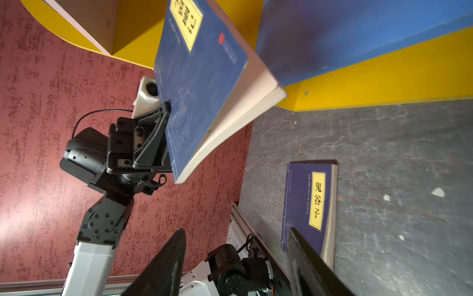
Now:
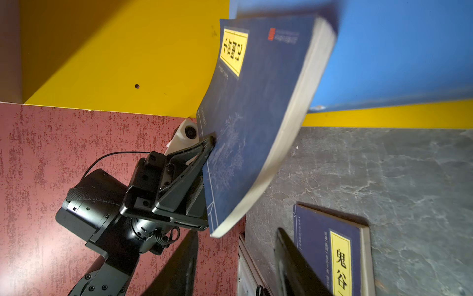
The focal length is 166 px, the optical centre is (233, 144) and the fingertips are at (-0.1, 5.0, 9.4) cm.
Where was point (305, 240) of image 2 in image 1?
[294, 185]
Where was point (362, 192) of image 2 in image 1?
[336, 144]
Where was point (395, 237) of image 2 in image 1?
[351, 167]
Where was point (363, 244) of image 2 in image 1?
[333, 174]
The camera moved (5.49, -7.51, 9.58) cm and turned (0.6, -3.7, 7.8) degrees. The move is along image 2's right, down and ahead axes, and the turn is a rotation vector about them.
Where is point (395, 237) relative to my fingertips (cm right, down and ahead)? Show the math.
In image 1: (351, 167)
Lens distortion: small
With the camera's turn undone = (351, 167) rotated by (-0.6, 3.7, -7.8) degrees = (370, 152)
Shift in y = 152 − 237 = -85 px
Pixels from centre = 152 − 144 = 8 px
Depth = (focal length × move down − pixels from centre × move ahead) ÷ shift = (166 × (-7.51) − 8 × 9.58) ÷ (-85) = (-1246.66 − 76.64) ÷ (-85) = -1323.3 ÷ (-85) = 15.6 cm
Right of the camera ≈ 15.2 cm
Down from the camera ≈ 8.3 cm
From the fingertips = (right, down, depth) − fingertips = (15.2, 8.3, 15.6) − (-0.1, 5.0, 9.4) = (15.3, 3.3, 6.2) cm
Is that point where the fingertips would close? no
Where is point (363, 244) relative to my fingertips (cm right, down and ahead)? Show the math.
In image 1: (333, 174)
Lens distortion: small
With the camera's turn undone = (333, 174) rotated by (-0.6, 3.7, -7.8) degrees = (352, 162)
Shift in y = 162 − 244 = -82 px
Pixels from centre = 162 − 144 = 18 px
Depth = (focal length × move down − pixels from centre × move ahead) ÷ shift = (166 × (-7.51) − 18 × 9.58) ÷ (-82) = (-1246.66 − 172.44) ÷ (-82) = -1419.1 ÷ (-82) = 17.3 cm
Right of the camera ≈ 13.6 cm
Down from the camera ≈ 9.8 cm
From the fingertips = (right, down, depth) − fingertips = (13.6, 9.8, 17.3) − (-0.1, 5.0, 9.4) = (13.7, 4.8, 7.9) cm
Is that point where the fingertips would close? no
